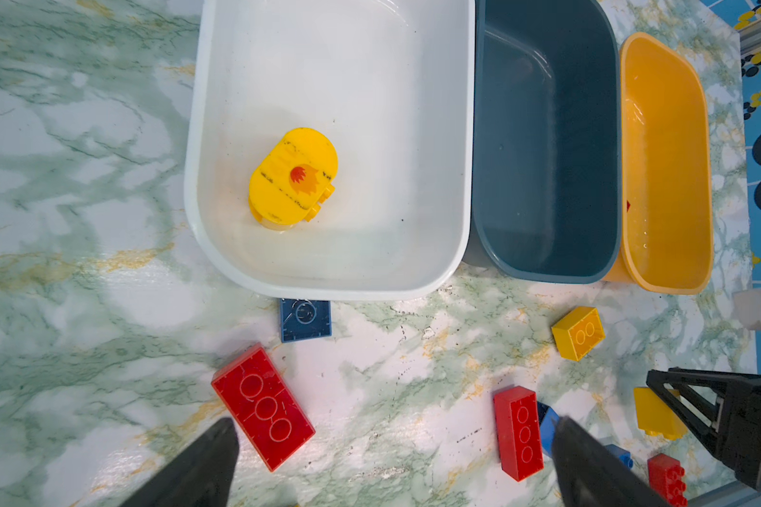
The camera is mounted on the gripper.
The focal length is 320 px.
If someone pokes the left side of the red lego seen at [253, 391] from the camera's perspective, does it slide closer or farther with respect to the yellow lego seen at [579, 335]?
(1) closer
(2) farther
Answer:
(1)
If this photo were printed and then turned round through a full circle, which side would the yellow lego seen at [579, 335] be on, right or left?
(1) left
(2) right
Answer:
(2)
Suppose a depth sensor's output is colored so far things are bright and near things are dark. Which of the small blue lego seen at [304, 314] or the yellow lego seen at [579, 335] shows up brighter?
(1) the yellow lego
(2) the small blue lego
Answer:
(1)
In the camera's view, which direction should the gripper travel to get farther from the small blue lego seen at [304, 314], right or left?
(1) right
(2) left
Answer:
(1)
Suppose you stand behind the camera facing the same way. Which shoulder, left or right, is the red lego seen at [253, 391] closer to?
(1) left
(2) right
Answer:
(1)
